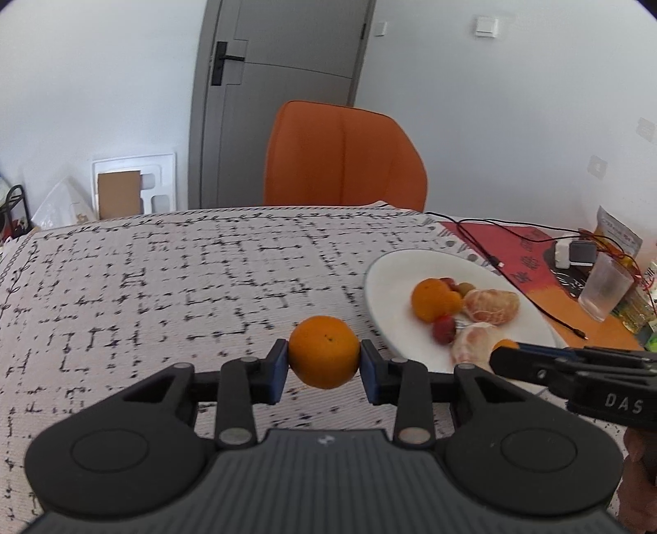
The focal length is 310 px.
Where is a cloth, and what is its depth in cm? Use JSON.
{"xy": [103, 303], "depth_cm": 22.3}
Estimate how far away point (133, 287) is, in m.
0.250
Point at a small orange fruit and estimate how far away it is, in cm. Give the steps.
Pixel: (427, 299)
Edge pixels: (430, 278), (430, 322)
Span in the image = 322 − 278 = 44 px
True span ≈ 4.1 cm
Depth = focal length × true span / span in the image = 310 × 4.1 / 44 = 28.9 cm
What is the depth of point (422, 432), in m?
0.060
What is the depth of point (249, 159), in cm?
152.1
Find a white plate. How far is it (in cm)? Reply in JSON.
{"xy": [391, 279], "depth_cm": 29.6}
